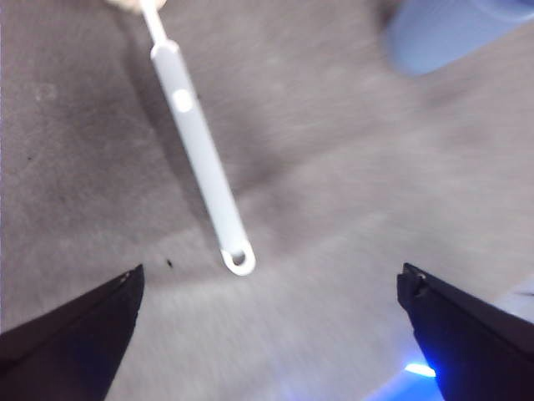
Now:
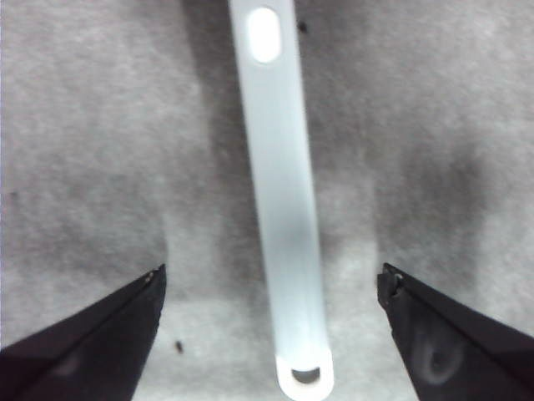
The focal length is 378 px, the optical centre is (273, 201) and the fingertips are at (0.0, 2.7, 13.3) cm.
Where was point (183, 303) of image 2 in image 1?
[167, 238]
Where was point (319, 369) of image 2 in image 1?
[245, 254]
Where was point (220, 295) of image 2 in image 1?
[185, 228]
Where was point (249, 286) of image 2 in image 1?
[200, 220]
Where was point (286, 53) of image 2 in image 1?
[194, 107]
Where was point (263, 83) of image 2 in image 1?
[186, 121]
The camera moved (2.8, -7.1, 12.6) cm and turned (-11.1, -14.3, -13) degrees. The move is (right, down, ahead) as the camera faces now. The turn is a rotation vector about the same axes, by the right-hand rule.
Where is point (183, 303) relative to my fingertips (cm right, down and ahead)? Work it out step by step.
Same point in image 1: (167, 238)
Lens distortion: small
Corrected for the turn = (167, 238) rotated by (11.1, 14.3, 13) degrees = (266, 151)
Shift in y = 151 − 303 = -152 px
Pixels from centre = 151 − 201 = -50 px
Depth = (focal length × move down − pixels from centre × move ahead) / shift = (378 × (-7.1) − (-50) × 12.6) / (-152) = (-2683.8 − (-630)) / (-152) = -2053.8 / (-152) = 13.5 cm
Right of the camera = (x − centre x) × depth / focal length = (183 − 273) × 13.5 / 378 = -3.2 cm
Down from the camera = (y − centre y) × depth / focal length = (303 − 201) × 13.5 / 378 = 3.6 cm
From the fingertips = (right, down, depth) − fingertips = (-3.2, 3.6, 13.5) − (0.0, 2.7, 13.3) = (-3.2, 0.9, 0.2) cm
Between the fingers? maybe
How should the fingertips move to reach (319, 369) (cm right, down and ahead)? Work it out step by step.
Same point in image 1: (245, 254)
Lens distortion: small
Corrected for the turn = (245, 254) rotated by (11.1, 14.3, 13) degrees = (336, 184)
Shift in y = 184 − 369 = -185 px
Pixels from centre = 184 − 201 = -17 px
Depth = (focal length × move down − pixels from centre × move ahead) / shift = (378 × (-7.1) − (-17) × 12.6) / (-185) = (-2683.8 − (-214.2)) / (-185) = -2469.6 / (-185) = 13.3 cm
Right of the camera = (x − centre x) × depth / focal length = (319 − 273) × 13.3 / 378 = 1.6 cm
Down from the camera = (y − centre y) × depth / focal length = (369 − 201) × 13.3 / 378 = 5.9 cm
From the fingertips = (right, down, depth) − fingertips = (1.6, 5.9, 13.3) − (0.0, 2.7, 13.3) = (1.6, 3.2, 0.0) cm
Between the fingers? no
